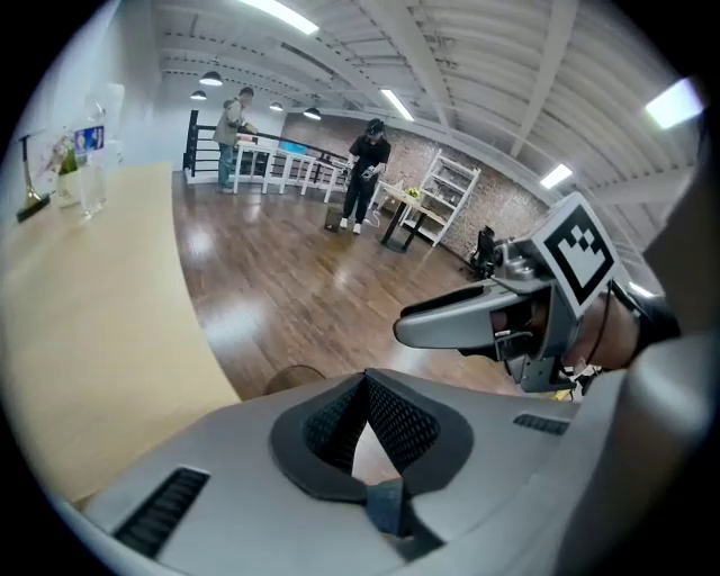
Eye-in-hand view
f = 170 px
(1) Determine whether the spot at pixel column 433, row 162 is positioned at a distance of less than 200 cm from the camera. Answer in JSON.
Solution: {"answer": false}
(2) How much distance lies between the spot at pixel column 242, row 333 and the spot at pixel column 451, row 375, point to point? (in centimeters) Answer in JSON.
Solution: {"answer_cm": 142}
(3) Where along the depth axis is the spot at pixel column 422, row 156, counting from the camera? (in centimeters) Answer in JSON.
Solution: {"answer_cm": 368}
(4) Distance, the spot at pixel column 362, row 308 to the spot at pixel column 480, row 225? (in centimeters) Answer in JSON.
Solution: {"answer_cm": 388}
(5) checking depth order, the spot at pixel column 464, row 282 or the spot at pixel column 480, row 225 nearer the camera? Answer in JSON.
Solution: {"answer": "spot at pixel column 464, row 282"}
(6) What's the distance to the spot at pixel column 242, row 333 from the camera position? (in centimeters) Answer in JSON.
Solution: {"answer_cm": 79}
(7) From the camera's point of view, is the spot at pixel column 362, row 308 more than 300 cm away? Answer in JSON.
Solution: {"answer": false}
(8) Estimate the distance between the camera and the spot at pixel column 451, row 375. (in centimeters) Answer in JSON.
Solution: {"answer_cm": 110}
